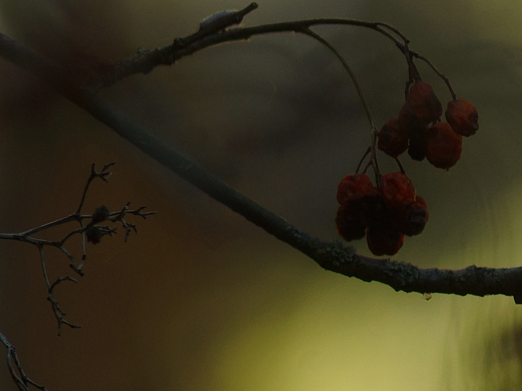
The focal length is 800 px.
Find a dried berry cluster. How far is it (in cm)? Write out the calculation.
Position in the image: (394, 187)
Opposite edges: (352, 240), (454, 97)
Size in pixels = sqrt((454 - 352)^2 + (240 - 97)^2) = 176 px
Physical size ≈ 4.2 cm
Depth = focal length * physical size / size in pixels = 800 * 4.2 / 176 = 19.1 cm
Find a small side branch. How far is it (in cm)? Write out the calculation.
Position in the image: (224, 37)
Opposite edges: (97, 72), (394, 28)
Size in pixels = sqrt((394 - 97)^2 + (72 - 28)^2) = 300 px
Physical size ≈ 7.8 cm
Depth = focal length * physical size / size in pixels = 800 * 7.8 / 300 = 20.8 cm
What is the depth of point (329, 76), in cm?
23.3
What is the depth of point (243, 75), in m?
0.231
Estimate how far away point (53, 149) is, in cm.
22.5
